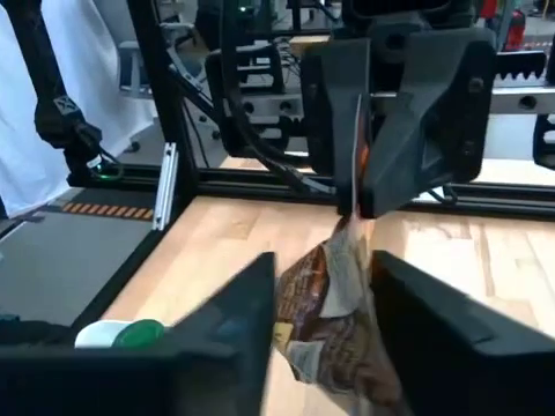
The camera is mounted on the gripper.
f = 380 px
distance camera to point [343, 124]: 13 centimeters.
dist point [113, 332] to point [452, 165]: 36 centimeters.
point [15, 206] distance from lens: 194 centimeters.
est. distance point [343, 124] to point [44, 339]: 48 centimeters.
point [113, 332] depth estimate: 38 centimeters.
